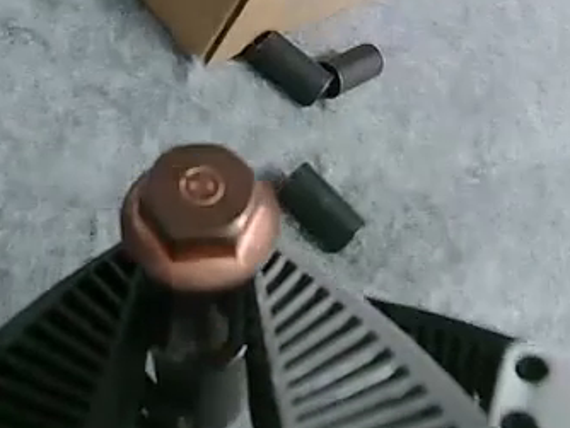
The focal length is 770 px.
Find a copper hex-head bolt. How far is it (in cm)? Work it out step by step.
Pixel: (198, 215)
Endpoints: (147, 172), (254, 272)
Span in pixels = sqrt((254 - 147)**2 + (272 - 172)**2) = 146 px
True span ~ 2.1 cm
Distance = focal length * true span / span in pixels = 770 * 2.1 / 146 = 11.1 cm
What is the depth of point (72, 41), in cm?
31.0
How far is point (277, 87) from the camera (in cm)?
34.3
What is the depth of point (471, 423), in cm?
8.2
